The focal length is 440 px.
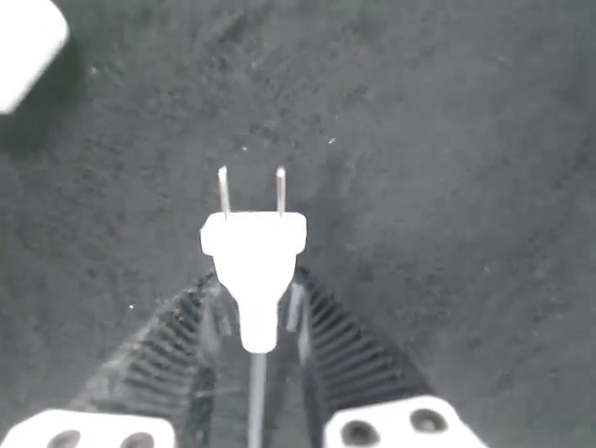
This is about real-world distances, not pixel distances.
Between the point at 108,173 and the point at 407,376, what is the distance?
9.2 cm

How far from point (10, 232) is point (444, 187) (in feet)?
0.41

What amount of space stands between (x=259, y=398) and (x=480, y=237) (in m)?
0.09

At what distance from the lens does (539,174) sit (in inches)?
5.04

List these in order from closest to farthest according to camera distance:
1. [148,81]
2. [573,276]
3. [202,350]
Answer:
[202,350], [148,81], [573,276]

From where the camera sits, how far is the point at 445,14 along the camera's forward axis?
0.11 m

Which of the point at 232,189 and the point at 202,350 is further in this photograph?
the point at 232,189

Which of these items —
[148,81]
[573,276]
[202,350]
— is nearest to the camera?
[202,350]

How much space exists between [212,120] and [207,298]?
47 mm

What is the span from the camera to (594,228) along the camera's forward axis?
135 mm

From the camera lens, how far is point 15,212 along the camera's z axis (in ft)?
0.40

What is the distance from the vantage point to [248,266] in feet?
0.35

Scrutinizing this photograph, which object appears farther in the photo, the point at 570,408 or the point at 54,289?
the point at 570,408

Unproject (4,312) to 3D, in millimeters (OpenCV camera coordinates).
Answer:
(-89, 27, 132)

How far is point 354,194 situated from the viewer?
4.97 inches

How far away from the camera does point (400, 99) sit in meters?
0.12

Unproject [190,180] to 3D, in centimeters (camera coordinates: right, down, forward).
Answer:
(-3.0, -1.2, 12.2)

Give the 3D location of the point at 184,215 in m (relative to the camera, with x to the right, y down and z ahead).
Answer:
(-0.032, -0.003, 0.126)

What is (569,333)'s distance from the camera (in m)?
0.15

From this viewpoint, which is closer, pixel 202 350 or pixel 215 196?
pixel 202 350

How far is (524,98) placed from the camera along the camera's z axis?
0.12 meters

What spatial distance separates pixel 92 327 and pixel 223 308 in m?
0.05

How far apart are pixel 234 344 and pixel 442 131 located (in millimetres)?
89
